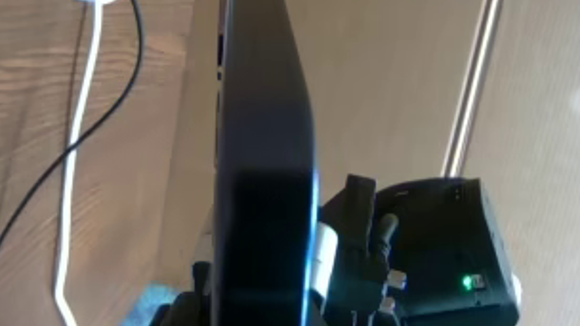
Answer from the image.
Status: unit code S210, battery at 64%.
<question>Give the depth of point (x=269, y=126) relative to the camera.</question>
<answer>about 6.6 centimeters</answer>
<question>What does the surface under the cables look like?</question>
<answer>It is a brown surface with a wood-grain look.</answer>
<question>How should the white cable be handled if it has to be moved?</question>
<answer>Lift it gently without tugging.</answer>
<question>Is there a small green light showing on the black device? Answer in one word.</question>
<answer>Yes</answer>
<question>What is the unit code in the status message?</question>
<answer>The unit code is S210.</answer>
